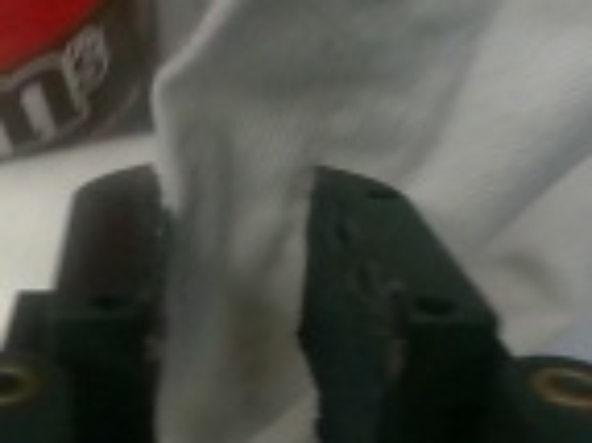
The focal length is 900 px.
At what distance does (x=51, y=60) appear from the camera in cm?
12.8

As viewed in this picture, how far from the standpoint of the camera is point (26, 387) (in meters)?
0.067

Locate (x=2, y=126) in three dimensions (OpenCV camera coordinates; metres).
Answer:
(-0.045, -0.015, 0.134)

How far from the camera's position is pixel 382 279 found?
81 millimetres

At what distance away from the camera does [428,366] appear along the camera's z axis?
0.077 m

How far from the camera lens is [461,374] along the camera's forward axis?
0.255 feet

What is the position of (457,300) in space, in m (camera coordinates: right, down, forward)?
(0.013, 0.007, 0.079)

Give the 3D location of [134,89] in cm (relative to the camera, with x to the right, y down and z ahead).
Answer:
(-2.7, -2.2, 14.5)

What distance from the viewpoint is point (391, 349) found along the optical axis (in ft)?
0.253

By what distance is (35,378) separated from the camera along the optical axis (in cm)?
6.8

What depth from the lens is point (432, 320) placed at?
0.076 meters

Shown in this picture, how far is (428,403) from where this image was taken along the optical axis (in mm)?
78
